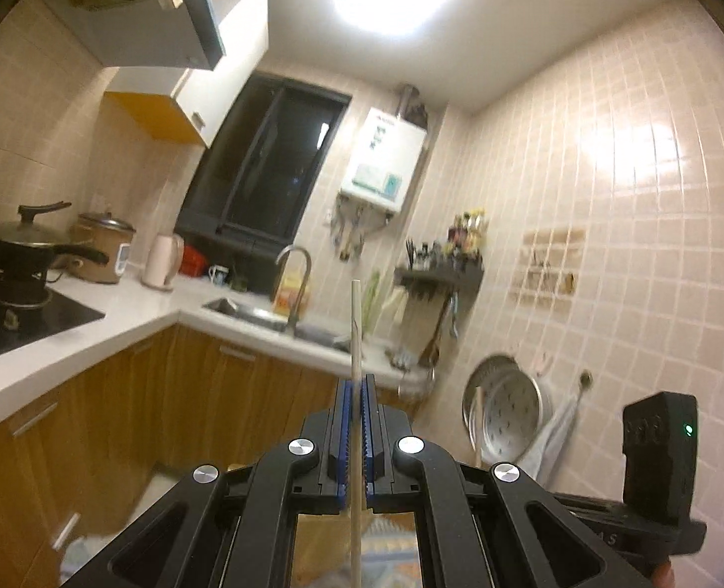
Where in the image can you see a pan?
(25,241)

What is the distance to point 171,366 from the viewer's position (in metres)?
0.991

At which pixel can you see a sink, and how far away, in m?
(259, 315), 1.444 m

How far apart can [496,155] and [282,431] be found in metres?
1.537

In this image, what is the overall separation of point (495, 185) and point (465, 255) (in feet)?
1.261

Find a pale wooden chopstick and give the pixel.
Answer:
[356, 330]

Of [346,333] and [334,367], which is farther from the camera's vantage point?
[346,333]

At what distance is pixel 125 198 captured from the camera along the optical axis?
111.5cm

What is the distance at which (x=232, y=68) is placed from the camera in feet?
3.322

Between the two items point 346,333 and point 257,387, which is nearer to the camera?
point 257,387

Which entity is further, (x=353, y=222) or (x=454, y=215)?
(x=353, y=222)

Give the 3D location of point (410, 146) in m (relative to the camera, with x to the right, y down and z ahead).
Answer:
(0.271, -0.829, 1.560)

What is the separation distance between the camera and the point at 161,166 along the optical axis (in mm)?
1187

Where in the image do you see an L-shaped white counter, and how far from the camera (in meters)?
[125, 330], 0.586 meters

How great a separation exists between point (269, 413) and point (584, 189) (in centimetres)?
133.6

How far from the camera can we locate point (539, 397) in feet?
1.950

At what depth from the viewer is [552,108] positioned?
0.866m

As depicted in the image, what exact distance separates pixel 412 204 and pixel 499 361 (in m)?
1.078

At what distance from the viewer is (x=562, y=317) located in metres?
0.674

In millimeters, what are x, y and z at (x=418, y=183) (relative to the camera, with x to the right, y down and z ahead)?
(321, -632, 1652)

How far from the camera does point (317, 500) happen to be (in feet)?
0.206

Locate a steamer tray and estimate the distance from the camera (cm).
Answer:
[507,410], 74.3 cm
